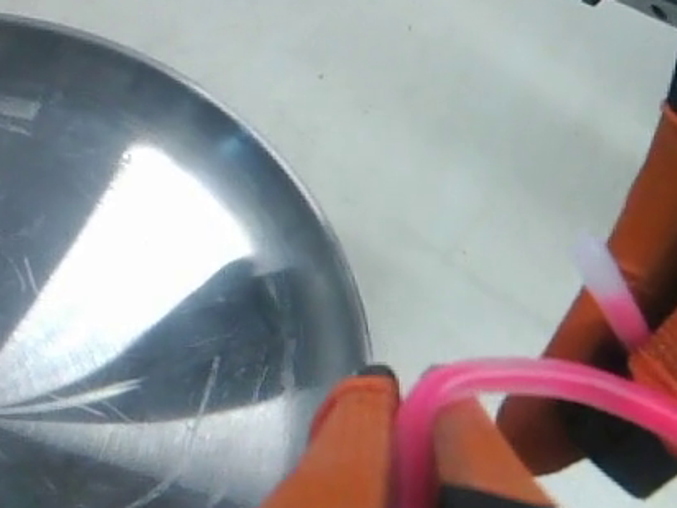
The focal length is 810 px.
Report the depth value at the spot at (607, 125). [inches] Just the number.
14.1
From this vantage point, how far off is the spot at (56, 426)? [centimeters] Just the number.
26.7
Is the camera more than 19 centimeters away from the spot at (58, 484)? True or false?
true
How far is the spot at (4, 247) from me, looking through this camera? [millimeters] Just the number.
274
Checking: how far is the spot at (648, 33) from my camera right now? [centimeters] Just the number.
37.8
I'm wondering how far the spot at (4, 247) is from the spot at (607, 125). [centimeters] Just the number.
25.1
